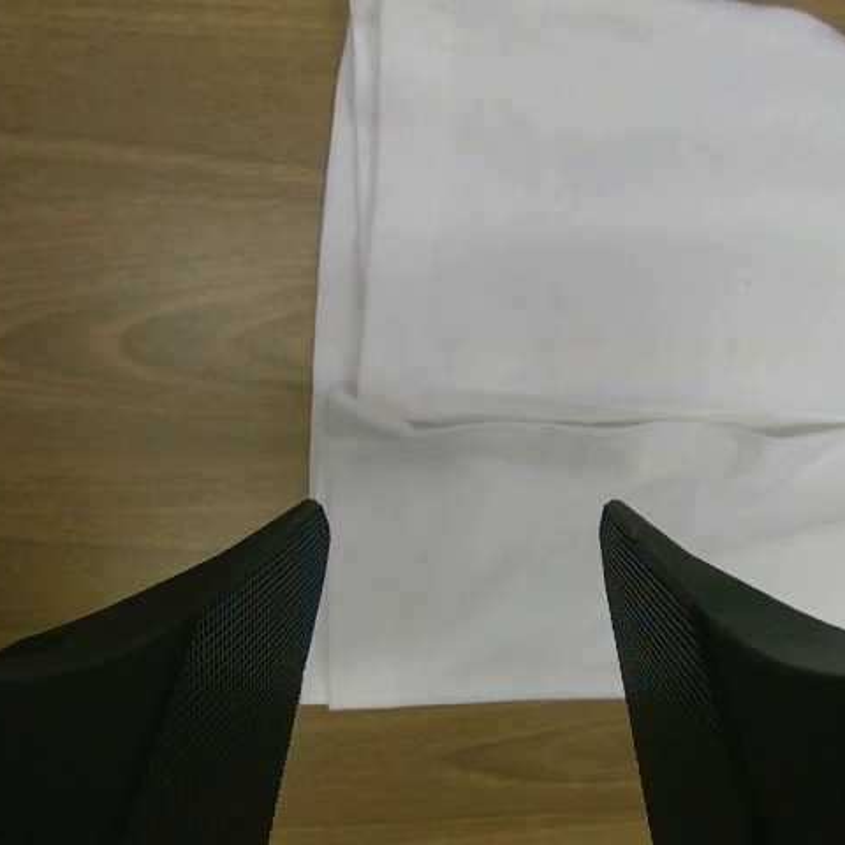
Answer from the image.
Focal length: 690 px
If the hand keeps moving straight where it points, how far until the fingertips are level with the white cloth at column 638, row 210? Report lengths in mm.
108mm
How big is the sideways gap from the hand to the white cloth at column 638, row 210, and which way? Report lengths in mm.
right by 53mm
